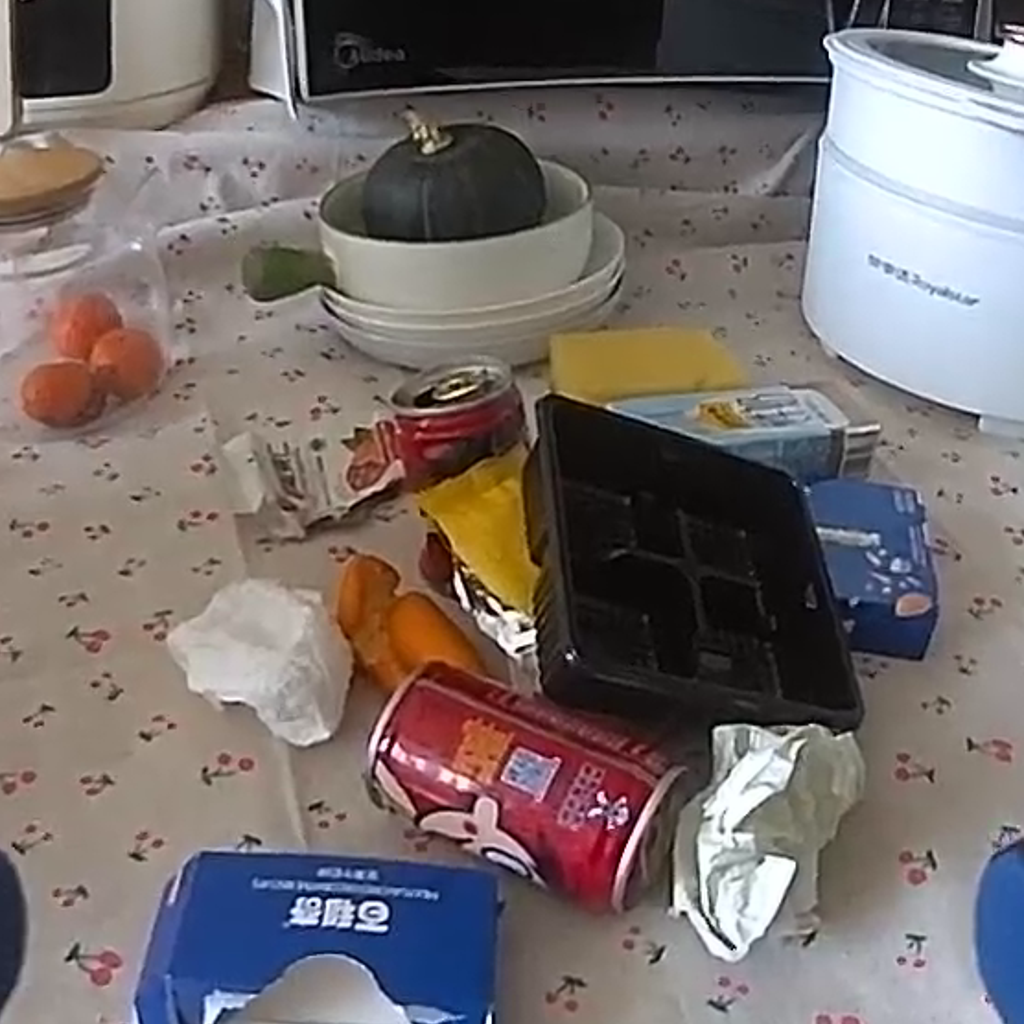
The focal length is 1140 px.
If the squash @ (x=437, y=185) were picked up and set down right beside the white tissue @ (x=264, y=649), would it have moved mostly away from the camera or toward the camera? toward the camera
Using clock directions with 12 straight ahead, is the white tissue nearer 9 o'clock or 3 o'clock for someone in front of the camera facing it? 3 o'clock
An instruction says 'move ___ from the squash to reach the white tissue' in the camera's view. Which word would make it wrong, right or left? right
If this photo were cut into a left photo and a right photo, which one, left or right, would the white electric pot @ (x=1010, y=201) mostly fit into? right
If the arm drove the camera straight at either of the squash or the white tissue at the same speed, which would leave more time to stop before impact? the squash
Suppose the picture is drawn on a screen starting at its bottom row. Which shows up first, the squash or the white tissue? the white tissue
